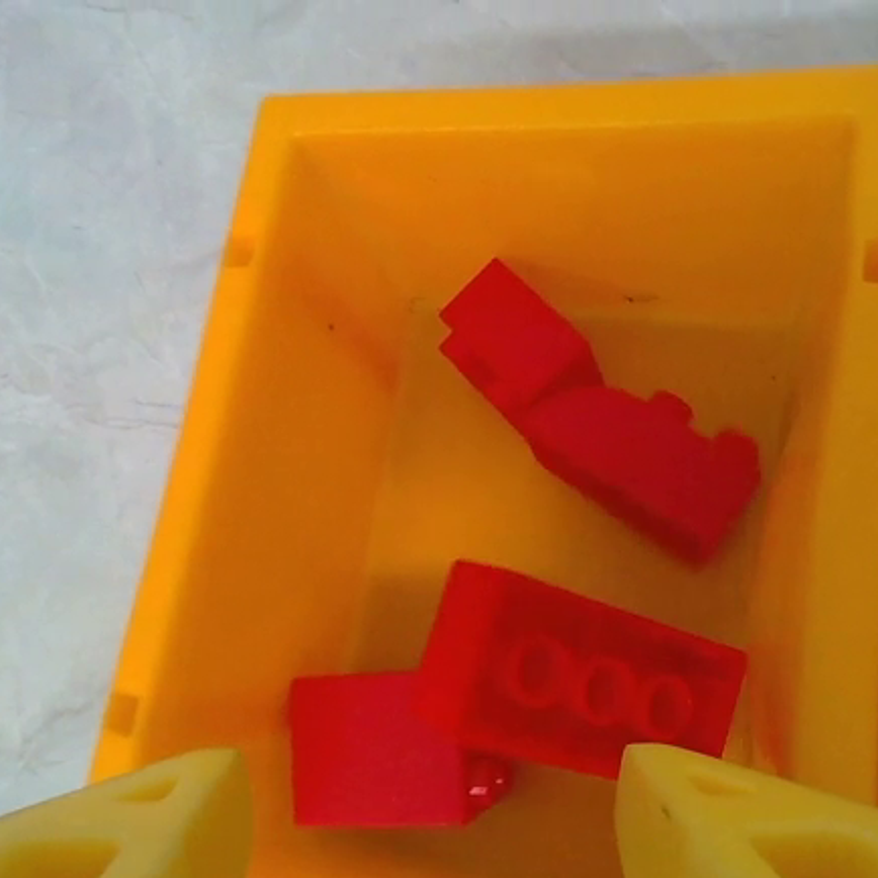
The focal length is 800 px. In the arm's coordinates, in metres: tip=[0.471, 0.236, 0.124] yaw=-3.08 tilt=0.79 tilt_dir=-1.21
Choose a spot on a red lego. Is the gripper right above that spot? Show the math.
Red lego: pixel (371, 763)
Where the gripper would land: (552, 753)
Offset right in the picture ≈ -0.034 m
Offset up in the picture ≈ -0.001 m
Picture right, in the arm's axes = (cos(yaw), sin(yaw)) = (cos(-3.08), sin(-3.08)) = (-0.998, -0.062)
Picture up, in the arm's axes = (-sin(yaw), cos(yaw)) = (0.062, -0.998)
Move = offset right * picture right + offset up * picture up = -0.034 * (-0.998, -0.062) + (-0.001) * (0.062, -0.998) = (0.034, 0.003) m
New position = tip + move = (0.471, 0.236) + (0.034, 0.003) = (0.505, 0.239) m
Length of the move = sqrt(0.034^2 + 0.003^2) = 0.034 m
Lined up (within 0.02 m)? 0.034 >= 0.02, so no
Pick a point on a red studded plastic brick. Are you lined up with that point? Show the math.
Red studded plastic brick: pixel (518, 353)
Where the gripper would land: (552, 753)
Offset right in the picture ≈ 0.002 m
Offset up in the picture ≈ 0.087 m
Picture right, in the arm's axes = (cos(yaw), sin(yaw)) = (cos(-3.08), sin(-3.08)) = (-0.998, -0.062)
Picture up, in the arm's axes = (-sin(yaw), cos(yaw)) = (0.062, -0.998)
Move = offset right * picture right + offset up * picture up = 0.002 * (-0.998, -0.062) + 0.087 * (0.062, -0.998) = (0.003, -0.087) m
New position = tip + move = (0.471, 0.236) + (0.003, -0.087) = (0.474, 0.149) m
Length of the move = sqrt(0.003^2 + (-0.087)^2) = 0.087 m
Lined up (within 0.02 m)? 0.087 >= 0.02, so no
